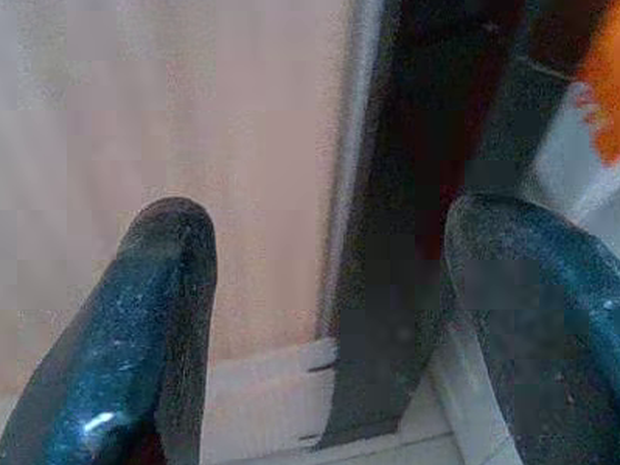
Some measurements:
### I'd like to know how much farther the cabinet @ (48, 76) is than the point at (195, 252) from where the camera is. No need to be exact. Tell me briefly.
Just about 0.15 metres.

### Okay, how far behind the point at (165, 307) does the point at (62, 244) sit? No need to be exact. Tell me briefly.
Roughly 0.26 metres.

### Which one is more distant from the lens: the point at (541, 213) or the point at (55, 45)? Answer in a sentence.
The point at (55, 45) is more distant.

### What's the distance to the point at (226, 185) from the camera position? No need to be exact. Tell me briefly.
Roughly 0.32 metres from the viewpoint.

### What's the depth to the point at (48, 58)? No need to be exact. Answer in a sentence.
I'd say 0.23 metres.

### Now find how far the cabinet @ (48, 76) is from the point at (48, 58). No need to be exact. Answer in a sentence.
It's about 0.01 metres.

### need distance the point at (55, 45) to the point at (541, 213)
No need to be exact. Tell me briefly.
Roughly 0.20 metres in a straight line.

